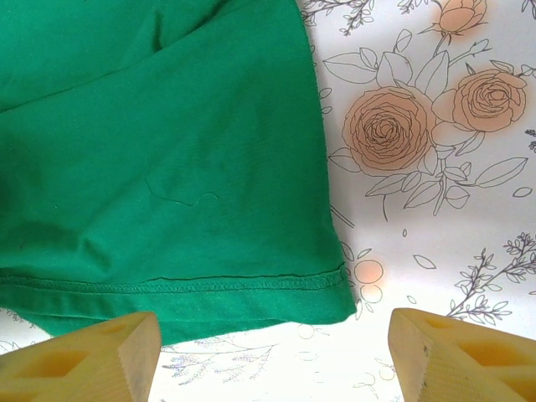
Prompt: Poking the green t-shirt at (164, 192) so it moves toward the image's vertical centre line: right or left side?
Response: left

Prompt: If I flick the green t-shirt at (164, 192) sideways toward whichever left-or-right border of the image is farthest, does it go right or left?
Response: right

